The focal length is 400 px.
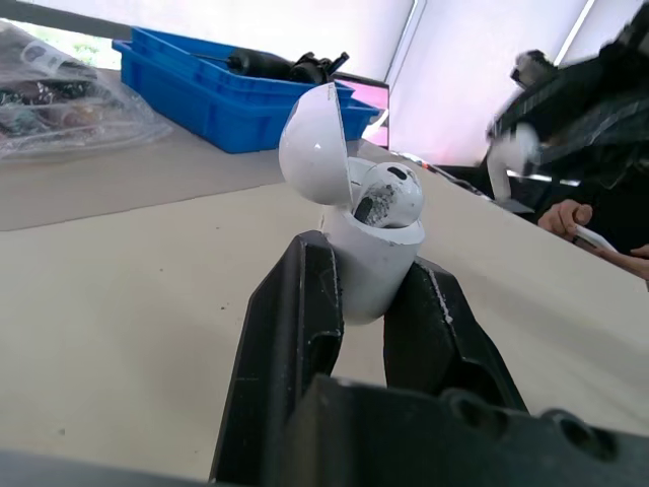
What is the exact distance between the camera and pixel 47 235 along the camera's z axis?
0.808ft

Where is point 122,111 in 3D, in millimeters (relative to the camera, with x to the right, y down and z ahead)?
(-197, -128, 382)

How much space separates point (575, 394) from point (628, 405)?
47 millimetres

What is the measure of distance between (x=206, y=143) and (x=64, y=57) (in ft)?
0.505

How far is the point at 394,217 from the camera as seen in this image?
3.13 inches

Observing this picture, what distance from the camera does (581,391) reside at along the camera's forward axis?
29.0 cm

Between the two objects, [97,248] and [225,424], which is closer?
[225,424]

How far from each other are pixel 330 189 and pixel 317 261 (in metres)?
0.014

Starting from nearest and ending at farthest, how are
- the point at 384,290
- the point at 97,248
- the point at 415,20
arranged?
1. the point at 384,290
2. the point at 97,248
3. the point at 415,20

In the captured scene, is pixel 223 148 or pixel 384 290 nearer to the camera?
pixel 384 290

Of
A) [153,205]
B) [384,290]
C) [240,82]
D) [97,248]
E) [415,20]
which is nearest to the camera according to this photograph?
[384,290]

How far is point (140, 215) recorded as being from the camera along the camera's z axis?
0.299 m

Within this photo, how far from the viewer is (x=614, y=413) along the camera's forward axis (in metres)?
0.281

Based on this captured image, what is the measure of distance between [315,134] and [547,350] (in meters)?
0.327

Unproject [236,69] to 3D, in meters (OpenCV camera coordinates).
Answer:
(-0.112, -0.221, 0.503)

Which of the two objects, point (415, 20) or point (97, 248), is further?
point (415, 20)

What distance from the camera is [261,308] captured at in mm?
69

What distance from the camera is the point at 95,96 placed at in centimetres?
36.5

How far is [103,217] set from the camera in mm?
283

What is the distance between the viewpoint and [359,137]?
2.336ft

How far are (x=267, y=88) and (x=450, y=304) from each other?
428mm

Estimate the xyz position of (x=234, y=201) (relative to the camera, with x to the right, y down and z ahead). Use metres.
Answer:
(-0.083, -0.039, 0.368)
